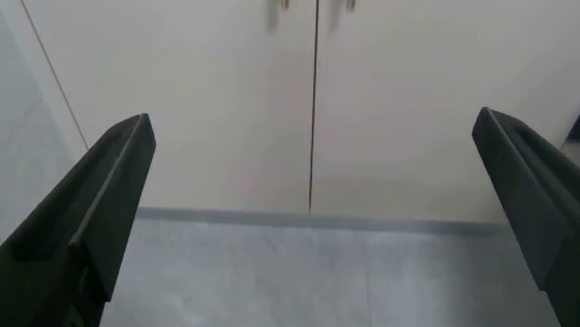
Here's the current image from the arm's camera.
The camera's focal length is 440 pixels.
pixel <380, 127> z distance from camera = 681 mm
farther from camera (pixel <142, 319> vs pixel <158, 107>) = Pixel <142, 319>
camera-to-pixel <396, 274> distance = 885 mm
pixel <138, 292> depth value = 859 mm
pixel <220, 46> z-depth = 590 mm
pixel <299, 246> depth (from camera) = 935 mm
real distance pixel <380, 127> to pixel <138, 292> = 568 mm
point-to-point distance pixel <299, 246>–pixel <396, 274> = 206 mm
